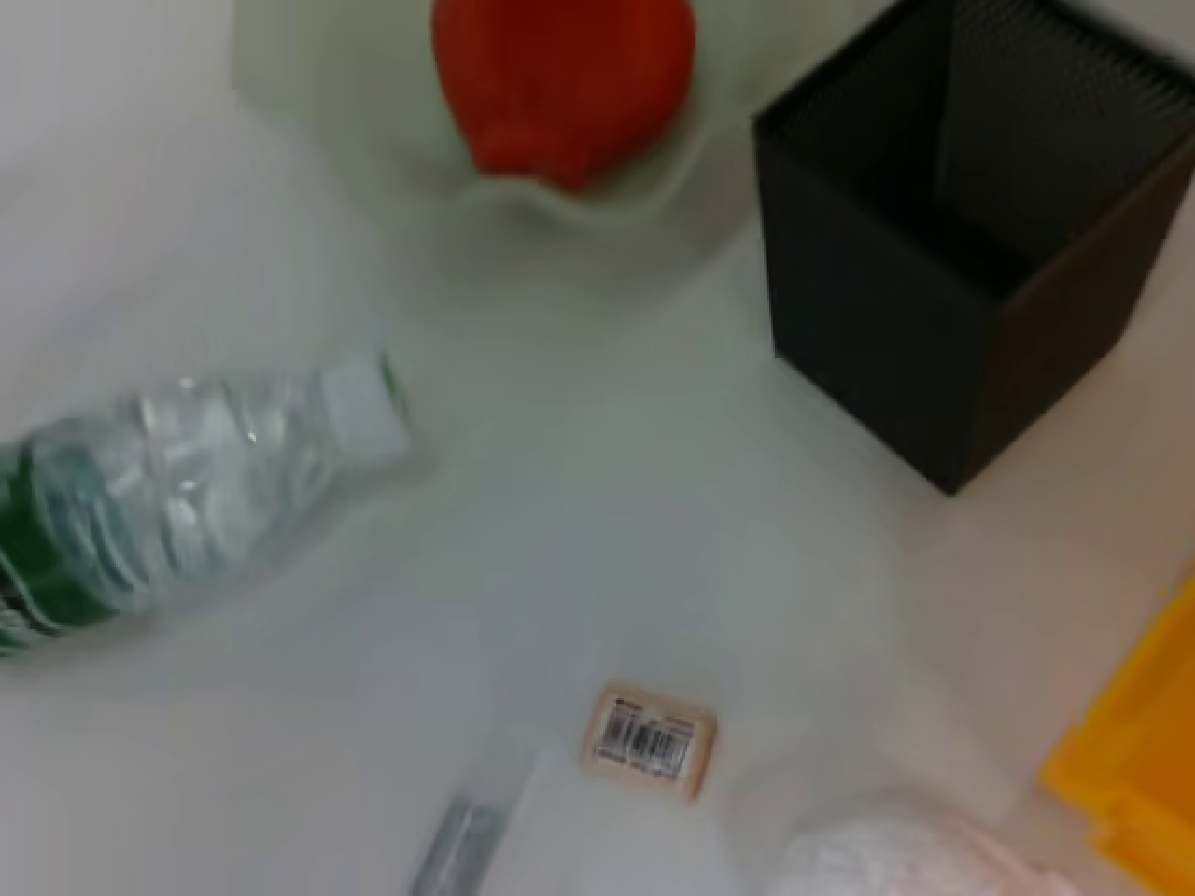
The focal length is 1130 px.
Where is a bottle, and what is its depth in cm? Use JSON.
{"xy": [139, 503], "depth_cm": 31.3}
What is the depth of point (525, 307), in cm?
36.9
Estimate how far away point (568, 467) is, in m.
0.34
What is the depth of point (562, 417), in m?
0.35
